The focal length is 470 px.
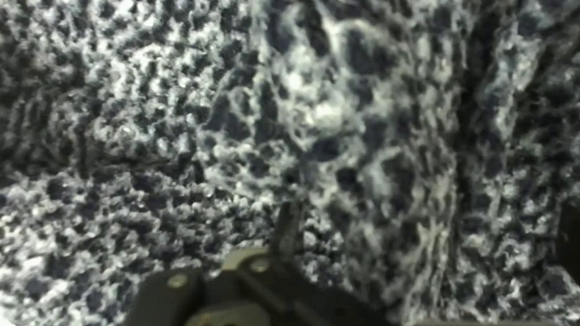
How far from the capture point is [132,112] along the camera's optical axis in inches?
9.44

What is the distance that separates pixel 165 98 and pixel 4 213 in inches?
3.25

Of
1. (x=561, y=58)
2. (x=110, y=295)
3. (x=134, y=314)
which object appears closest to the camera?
(x=134, y=314)

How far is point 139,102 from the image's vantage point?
0.791 feet

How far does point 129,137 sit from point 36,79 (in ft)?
0.193

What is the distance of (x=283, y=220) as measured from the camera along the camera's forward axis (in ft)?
0.451

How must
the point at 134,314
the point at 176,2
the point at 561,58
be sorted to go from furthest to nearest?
the point at 176,2 → the point at 561,58 → the point at 134,314

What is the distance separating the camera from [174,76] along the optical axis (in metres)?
0.236

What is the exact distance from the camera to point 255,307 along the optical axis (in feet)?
0.363

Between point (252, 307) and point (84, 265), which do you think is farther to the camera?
point (84, 265)

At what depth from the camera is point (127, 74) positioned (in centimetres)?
24.1

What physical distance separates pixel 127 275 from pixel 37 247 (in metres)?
0.039

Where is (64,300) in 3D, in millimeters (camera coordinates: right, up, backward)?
(-88, -54, -195)

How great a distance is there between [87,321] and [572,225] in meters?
0.180

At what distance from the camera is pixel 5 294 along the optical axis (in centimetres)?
19.9

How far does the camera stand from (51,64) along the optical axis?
24.8 cm

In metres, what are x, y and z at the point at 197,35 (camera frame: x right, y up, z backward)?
(-0.043, 0.061, -0.229)

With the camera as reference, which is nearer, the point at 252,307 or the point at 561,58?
the point at 252,307

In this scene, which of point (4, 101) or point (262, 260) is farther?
point (4, 101)

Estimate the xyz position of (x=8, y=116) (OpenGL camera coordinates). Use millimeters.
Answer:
(-134, 22, -241)

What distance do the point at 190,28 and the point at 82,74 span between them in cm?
6.2

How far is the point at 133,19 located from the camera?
0.769 feet

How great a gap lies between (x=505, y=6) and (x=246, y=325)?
0.114 metres
